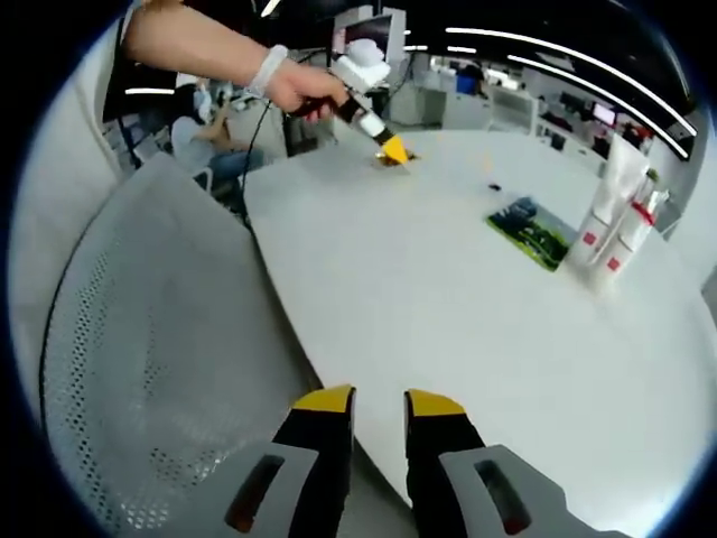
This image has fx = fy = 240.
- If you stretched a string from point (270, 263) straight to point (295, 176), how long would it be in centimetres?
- 21.5 cm
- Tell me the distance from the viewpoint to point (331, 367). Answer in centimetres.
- 16.6 cm
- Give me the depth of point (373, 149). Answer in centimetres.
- 44.8 cm
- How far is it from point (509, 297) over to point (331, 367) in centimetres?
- 17.5 cm
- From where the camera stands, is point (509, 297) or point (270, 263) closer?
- point (509, 297)
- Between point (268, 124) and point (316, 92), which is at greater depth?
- point (268, 124)
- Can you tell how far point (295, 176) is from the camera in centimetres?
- 37.1 cm
